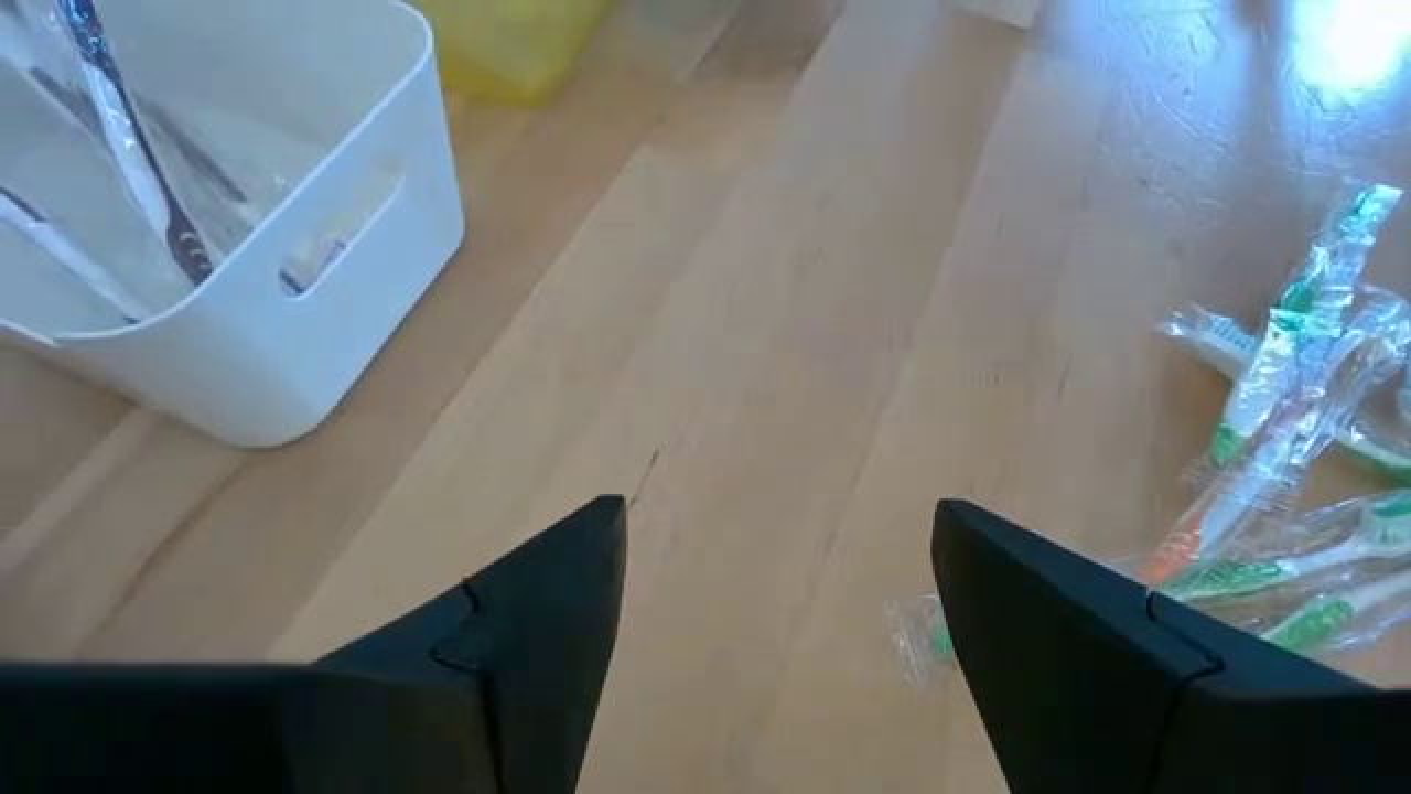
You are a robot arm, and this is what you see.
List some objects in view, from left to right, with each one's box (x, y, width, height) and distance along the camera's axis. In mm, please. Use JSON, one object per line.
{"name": "white plastic bin", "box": [0, 0, 465, 448], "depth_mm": 197}
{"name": "wrapped toothbrush", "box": [0, 185, 152, 137], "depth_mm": 222}
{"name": "yellow plastic container", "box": [412, 0, 201, 104], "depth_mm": 307}
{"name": "wrapped toothbrush", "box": [886, 593, 71, 95], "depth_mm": 222}
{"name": "wrapped toothbrush", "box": [1140, 291, 271, 296], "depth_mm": 250}
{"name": "wrapped toothbrush", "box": [1157, 304, 254, 179], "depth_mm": 276}
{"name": "wrapped toothbrush", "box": [1162, 490, 249, 117], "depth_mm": 243}
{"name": "wrapped toothbrush", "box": [1208, 185, 194, 283], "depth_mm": 280}
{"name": "wrapped toothbrush", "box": [1261, 565, 150, 88], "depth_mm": 231}

